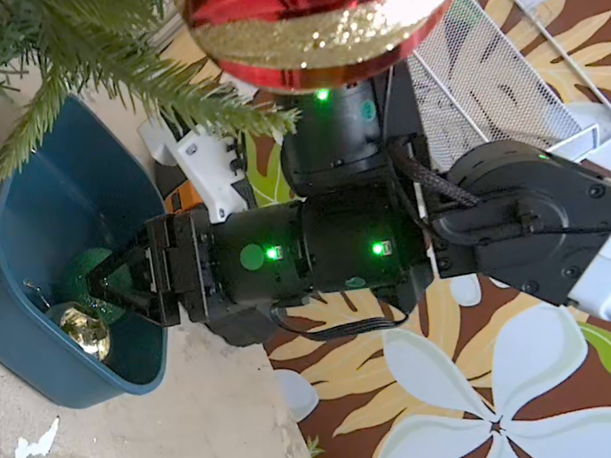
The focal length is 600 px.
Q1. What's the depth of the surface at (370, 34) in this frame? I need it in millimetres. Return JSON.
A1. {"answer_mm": 165}

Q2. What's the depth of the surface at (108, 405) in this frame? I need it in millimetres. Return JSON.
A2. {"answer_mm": 435}

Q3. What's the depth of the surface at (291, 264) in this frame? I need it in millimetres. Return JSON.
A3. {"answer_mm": 367}

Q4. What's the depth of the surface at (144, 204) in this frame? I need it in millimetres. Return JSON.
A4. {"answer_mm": 546}

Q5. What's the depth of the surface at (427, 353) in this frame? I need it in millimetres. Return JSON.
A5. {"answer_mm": 792}

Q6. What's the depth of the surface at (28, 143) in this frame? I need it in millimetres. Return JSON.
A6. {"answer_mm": 227}

